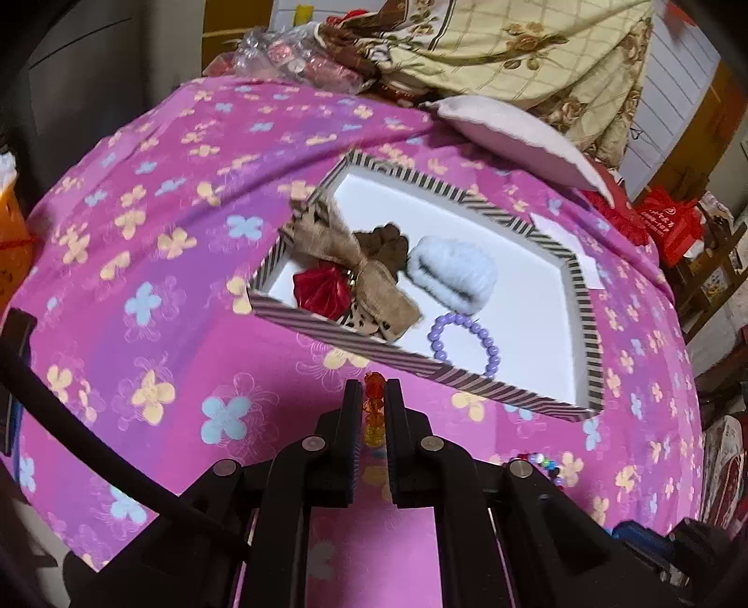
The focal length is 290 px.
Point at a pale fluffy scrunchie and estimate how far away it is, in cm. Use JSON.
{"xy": [458, 273], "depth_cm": 24.0}
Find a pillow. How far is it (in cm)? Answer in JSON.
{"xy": [520, 138], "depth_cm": 38.3}
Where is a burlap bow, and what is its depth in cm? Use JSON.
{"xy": [318, 233], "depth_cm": 19.6}
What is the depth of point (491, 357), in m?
0.241
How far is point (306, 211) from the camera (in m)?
0.199
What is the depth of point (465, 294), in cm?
24.6
